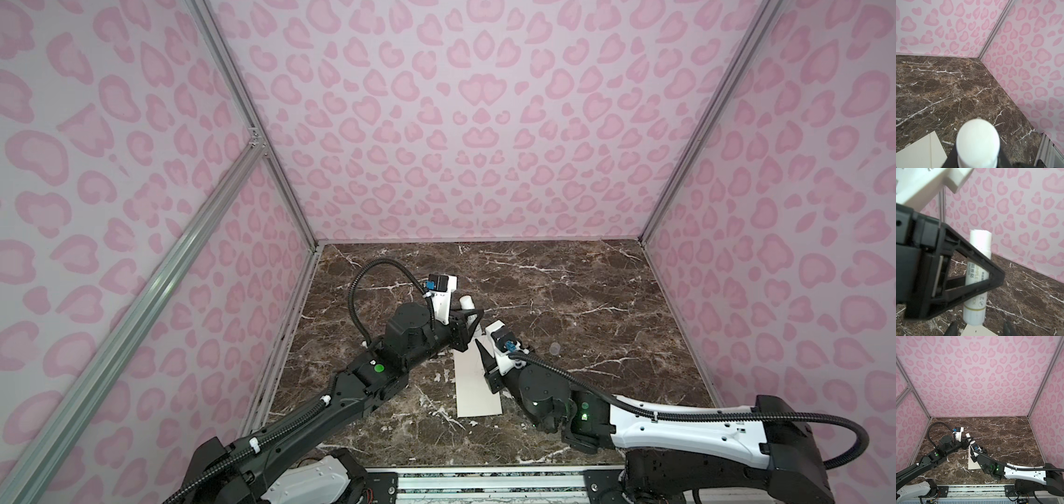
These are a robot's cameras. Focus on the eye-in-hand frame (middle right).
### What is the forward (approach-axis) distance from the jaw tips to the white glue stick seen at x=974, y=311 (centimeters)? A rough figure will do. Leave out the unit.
2

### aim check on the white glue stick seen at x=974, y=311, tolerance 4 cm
yes

